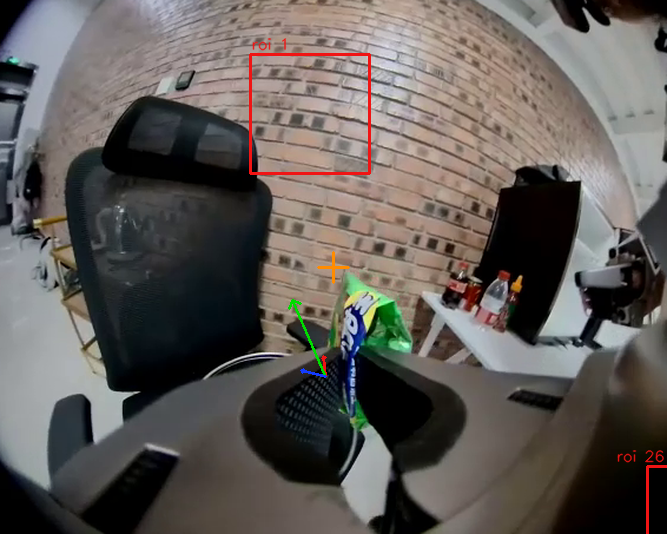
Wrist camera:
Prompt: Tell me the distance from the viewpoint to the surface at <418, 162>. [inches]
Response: about 19.6 in

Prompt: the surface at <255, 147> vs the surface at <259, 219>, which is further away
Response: the surface at <259, 219>

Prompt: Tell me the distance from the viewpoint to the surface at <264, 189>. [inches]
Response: about 19.4 in

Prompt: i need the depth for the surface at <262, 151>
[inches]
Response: about 20.1 in

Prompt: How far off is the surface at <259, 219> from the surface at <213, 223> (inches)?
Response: about 5.1 in

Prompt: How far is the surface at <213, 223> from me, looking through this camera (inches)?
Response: about 15.8 in

